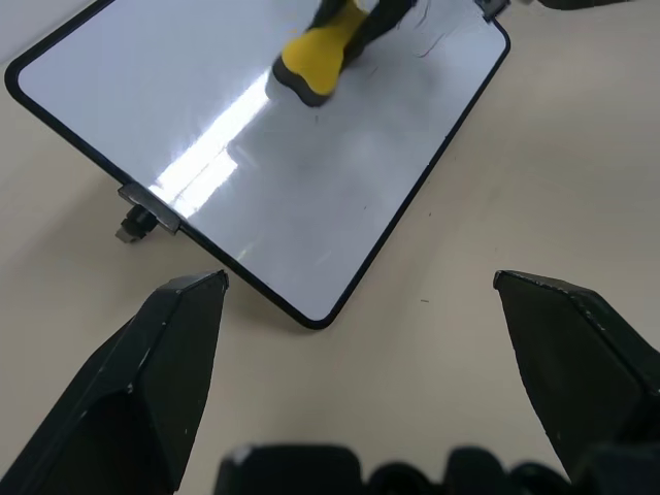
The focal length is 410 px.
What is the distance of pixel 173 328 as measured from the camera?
6.9 centimetres

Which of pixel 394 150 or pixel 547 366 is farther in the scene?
pixel 394 150

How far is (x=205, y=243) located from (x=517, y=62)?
258mm

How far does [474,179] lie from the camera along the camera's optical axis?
0.255 meters

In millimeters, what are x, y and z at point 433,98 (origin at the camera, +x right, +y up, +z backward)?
(67, 97, -262)

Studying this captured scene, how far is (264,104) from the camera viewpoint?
8.46 inches

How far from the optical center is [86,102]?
0.183m

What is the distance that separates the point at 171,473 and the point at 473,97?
28.9 cm

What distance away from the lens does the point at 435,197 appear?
0.252m

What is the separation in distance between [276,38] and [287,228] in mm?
104

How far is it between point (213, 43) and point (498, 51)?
0.688ft

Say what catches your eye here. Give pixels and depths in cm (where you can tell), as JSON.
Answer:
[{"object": "small black knob", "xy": [135, 223]}, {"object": "eraser", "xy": [316, 58], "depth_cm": 22.1}, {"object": "drawings", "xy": [430, 50], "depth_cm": 26.2}]

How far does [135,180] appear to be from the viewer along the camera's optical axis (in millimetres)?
188

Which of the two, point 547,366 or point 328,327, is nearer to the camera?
point 547,366

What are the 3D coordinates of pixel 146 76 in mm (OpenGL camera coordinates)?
(-88, 83, -194)

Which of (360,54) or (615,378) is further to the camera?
(360,54)

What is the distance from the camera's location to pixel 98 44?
0.614ft

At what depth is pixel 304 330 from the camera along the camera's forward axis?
228 mm
